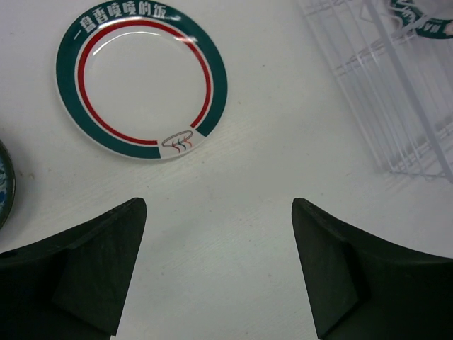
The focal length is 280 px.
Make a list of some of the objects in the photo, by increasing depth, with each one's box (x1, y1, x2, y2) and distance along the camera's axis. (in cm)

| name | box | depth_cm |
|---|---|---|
| dark round bowl | [0, 141, 16, 229] | 25.9 |
| white plate with green rim | [56, 1, 227, 159] | 34.0 |
| white wire dish rack | [299, 0, 453, 183] | 49.3 |

